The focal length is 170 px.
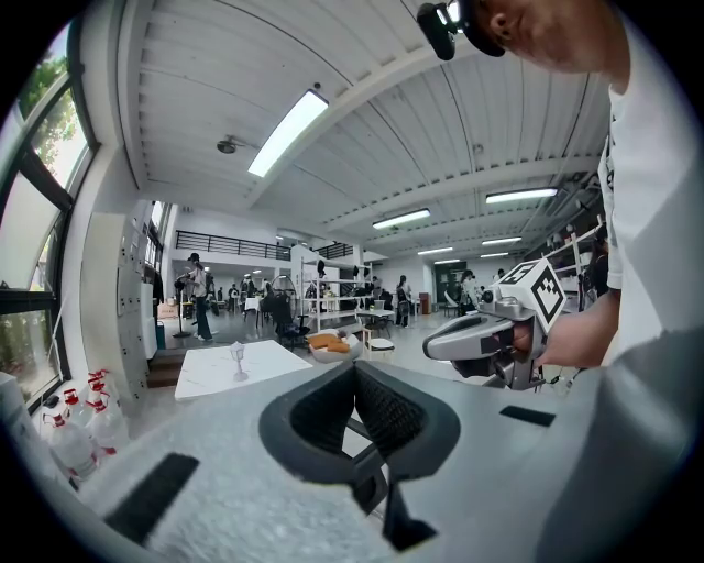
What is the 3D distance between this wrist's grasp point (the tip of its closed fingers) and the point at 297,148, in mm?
2096

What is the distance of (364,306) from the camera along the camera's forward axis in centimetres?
448.4

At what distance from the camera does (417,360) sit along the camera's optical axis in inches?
97.45

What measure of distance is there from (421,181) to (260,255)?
473.5 cm

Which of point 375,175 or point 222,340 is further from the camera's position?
point 222,340

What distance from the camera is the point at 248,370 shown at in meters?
0.76

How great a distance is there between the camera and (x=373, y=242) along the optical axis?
491.1 cm

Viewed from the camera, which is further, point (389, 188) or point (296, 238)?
point (296, 238)

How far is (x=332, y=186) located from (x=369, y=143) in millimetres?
1020

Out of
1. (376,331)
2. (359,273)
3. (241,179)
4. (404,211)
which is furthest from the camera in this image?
(359,273)

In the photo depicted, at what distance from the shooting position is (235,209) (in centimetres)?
253.1

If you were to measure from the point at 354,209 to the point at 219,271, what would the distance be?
14.746 ft

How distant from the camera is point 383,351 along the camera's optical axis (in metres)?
2.04

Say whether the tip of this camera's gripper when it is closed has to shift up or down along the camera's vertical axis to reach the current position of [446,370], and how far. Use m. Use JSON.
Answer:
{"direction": "down", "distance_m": 1.229}

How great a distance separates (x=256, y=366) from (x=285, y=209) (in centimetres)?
320.1

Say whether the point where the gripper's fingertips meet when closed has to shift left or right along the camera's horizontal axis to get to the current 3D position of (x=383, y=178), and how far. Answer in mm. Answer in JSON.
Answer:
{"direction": "right", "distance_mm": 506}

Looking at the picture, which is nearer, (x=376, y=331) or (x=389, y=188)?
(x=389, y=188)

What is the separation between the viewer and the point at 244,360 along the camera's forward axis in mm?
891

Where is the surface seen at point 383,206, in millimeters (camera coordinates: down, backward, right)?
(-1445, -3002, 627)

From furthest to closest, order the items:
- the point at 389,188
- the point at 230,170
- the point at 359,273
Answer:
the point at 359,273 > the point at 389,188 > the point at 230,170

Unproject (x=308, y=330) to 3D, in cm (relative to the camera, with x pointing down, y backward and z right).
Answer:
(95.8, -310.7, -81.7)

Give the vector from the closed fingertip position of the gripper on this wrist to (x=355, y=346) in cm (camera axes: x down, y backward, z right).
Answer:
(108.4, -264.7, 8.1)

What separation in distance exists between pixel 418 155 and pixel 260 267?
494.9cm

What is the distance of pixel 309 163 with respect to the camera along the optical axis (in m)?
1.94

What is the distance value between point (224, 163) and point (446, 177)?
3.27m

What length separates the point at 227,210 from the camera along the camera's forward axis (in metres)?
2.46

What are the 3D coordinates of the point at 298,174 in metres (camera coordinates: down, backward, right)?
(-1.582, -2.149, -0.766)
